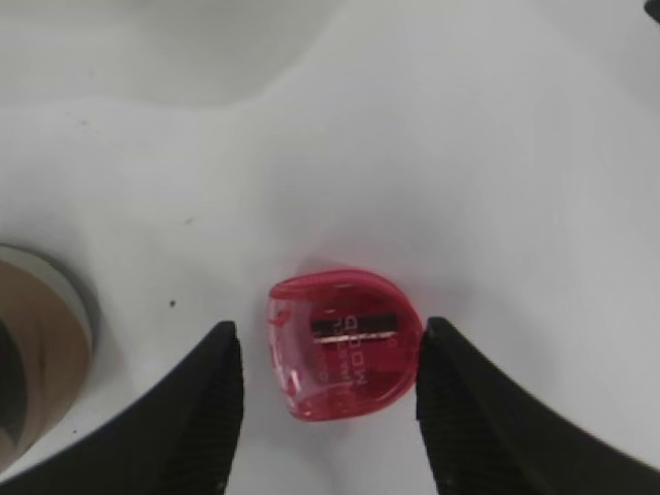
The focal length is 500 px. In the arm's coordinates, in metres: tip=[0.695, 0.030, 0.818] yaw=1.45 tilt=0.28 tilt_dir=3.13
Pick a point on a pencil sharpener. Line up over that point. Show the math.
Pencil sharpener: at (345, 341)
Going straight down, the gripper lands at: (327, 325)
Error right in the picture: about 0.004 m
Error up in the picture: about -0.003 m
Picture right, in the arm's axes = (cos(yaw), sin(yaw)) = (cos(1.45), sin(1.45)) = (0.121, 0.993)
Picture up, in the arm's axes = (-sin(yaw), cos(yaw)) = (-0.993, 0.121)
Move = error right * picture right + error up * picture up = 0.004 * (0.121, 0.993) + (-0.003) * (-0.993, 0.121) = (0.003, 0.004) m
Goal = tip + move = (0.695, 0.030) + (0.003, 0.004) = (0.698, 0.034) m
Length of the move = sqrt(0.003^2 + 0.004^2) = 0.005 m
Lined up to begin with (within 0.02 m)? 0.005 < 0.02, so yes
